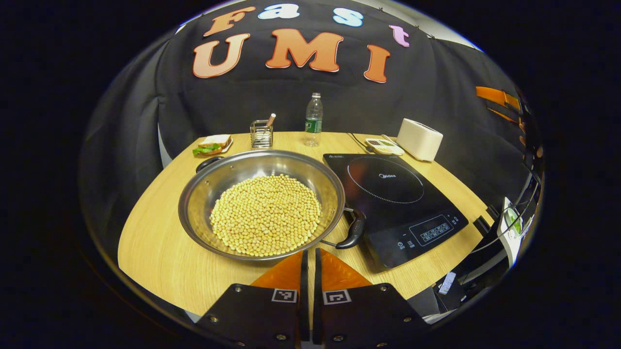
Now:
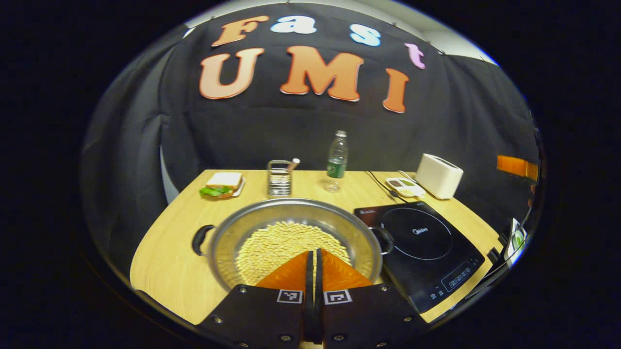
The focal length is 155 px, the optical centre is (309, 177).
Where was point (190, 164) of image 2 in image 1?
[185, 136]
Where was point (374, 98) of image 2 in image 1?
[355, 69]
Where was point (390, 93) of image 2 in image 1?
[371, 65]
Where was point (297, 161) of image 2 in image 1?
[274, 115]
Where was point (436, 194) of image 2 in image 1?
[415, 155]
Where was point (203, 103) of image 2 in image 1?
[196, 82]
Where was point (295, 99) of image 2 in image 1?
[279, 72]
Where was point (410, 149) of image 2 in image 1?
[394, 117]
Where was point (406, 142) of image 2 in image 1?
[389, 110]
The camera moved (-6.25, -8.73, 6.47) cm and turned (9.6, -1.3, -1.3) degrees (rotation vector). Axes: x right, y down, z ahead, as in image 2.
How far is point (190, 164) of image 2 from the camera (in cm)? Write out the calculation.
Same point in image 1: (185, 136)
Lens distortion: too large to triangulate
Estimated depth ≈ 66.9 cm
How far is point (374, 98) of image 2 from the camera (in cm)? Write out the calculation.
Same point in image 1: (355, 69)
Lens distortion: too large to triangulate
Estimated depth ≈ 65.5 cm
